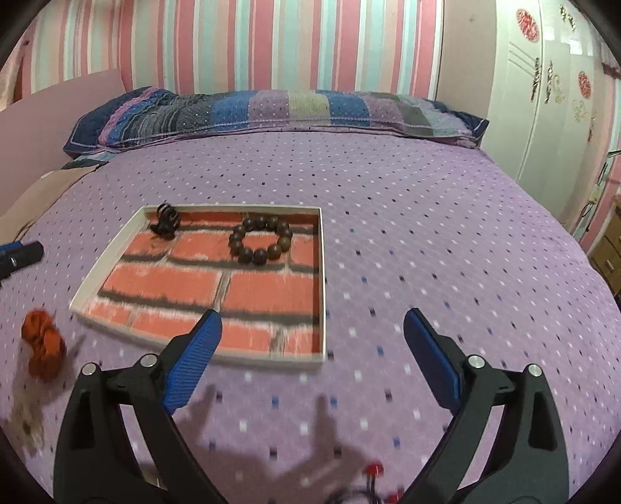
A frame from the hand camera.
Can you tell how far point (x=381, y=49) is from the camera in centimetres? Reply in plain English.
The distance between the lens and point (x=381, y=49) is 110.3 cm.
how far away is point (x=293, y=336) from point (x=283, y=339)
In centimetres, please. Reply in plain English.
The straight-line distance between point (x=283, y=339) and point (x=293, y=336) is 1.1 cm.
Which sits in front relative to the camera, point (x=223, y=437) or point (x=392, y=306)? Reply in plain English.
Comparing point (x=223, y=437) with point (x=392, y=306), the nearer to the camera is point (x=223, y=437).
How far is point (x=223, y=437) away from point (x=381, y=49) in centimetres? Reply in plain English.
distance from point (x=223, y=437) to point (x=381, y=49) is roughly 180.5 cm
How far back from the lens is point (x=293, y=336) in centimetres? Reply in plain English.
The range from the camera to point (x=293, y=336) is 23.9 cm.
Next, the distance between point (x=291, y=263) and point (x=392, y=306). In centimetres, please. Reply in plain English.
The distance of point (x=291, y=263) from point (x=392, y=306) is about 14.3 cm.
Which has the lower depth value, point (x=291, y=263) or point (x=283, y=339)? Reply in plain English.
Out of point (x=291, y=263) and point (x=283, y=339), closest to the camera is point (x=283, y=339).
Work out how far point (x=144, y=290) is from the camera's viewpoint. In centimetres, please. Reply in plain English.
In this image, the depth of point (x=144, y=290) is roughly 26.7 cm.
